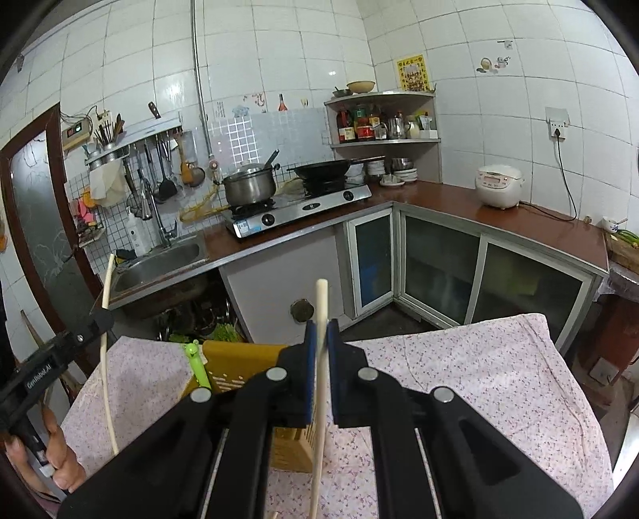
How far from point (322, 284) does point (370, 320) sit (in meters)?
1.457

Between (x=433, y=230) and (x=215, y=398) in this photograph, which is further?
(x=433, y=230)

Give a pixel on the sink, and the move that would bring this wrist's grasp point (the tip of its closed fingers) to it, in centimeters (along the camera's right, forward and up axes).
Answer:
(159,263), offset (-75.3, 85.0, 3.0)

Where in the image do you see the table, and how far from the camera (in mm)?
(459, 379), 316 mm

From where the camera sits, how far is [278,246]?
1.070 metres

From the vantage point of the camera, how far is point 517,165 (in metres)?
0.971

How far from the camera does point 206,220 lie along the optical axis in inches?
52.54

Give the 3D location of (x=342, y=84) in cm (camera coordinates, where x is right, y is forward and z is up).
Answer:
(16.3, 146.6, 130.4)

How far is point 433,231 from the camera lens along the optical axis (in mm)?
1125

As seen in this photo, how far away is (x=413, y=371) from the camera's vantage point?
35.7cm

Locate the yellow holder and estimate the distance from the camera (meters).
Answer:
[239, 363], 0.249 meters

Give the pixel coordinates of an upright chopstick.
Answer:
(319, 359)

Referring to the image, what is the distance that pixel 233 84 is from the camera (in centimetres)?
112.4

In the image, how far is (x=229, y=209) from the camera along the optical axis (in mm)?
1128

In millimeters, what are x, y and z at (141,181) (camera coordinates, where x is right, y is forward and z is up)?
(-815, 863, 368)

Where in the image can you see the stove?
[299,209]

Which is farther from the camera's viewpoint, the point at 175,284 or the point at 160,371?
the point at 175,284

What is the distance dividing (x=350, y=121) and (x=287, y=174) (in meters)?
0.572

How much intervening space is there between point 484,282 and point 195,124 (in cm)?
168.9

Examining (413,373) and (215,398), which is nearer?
(215,398)

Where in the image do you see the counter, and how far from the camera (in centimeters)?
[459,203], 108.6 centimeters

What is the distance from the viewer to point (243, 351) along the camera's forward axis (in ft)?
0.804

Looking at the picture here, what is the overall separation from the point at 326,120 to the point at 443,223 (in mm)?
1087
